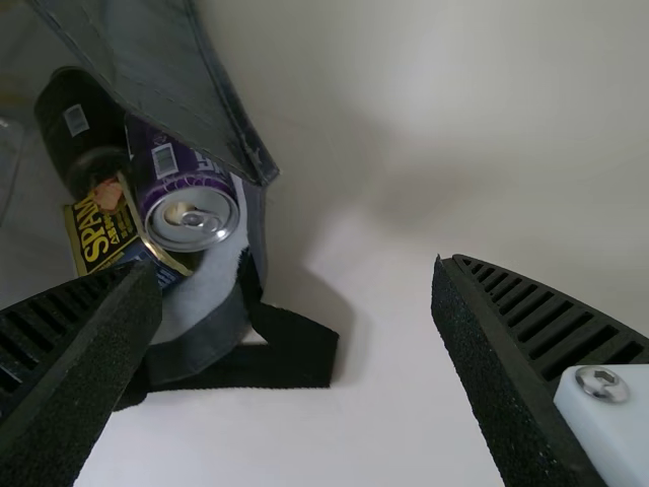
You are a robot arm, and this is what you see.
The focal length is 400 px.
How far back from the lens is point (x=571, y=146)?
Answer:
17.6 centimetres
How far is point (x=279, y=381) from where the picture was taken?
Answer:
21.9 centimetres
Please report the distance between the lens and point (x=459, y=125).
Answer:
20.5 centimetres
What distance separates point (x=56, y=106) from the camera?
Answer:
30.3 centimetres
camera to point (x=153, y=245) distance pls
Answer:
23.9 centimetres
